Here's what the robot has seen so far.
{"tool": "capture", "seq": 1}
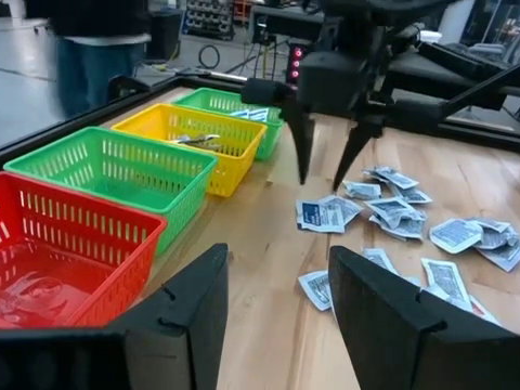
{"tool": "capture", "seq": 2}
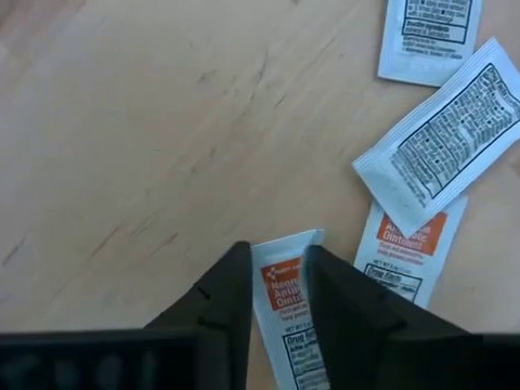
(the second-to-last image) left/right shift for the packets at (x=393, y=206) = right 15.2 cm
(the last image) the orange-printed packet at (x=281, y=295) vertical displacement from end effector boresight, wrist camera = down 1.2 cm
